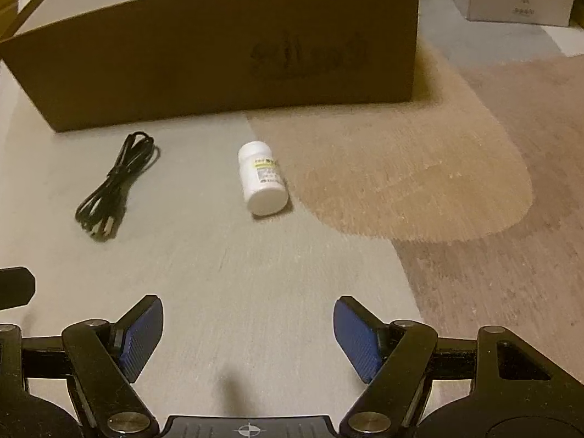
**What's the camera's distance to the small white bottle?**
Around 261 millimeters.

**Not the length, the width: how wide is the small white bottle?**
About 25 millimeters across.

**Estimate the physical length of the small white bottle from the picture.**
I make the small white bottle about 51 millimeters.

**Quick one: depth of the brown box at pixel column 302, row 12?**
Its depth is about 251 millimeters.

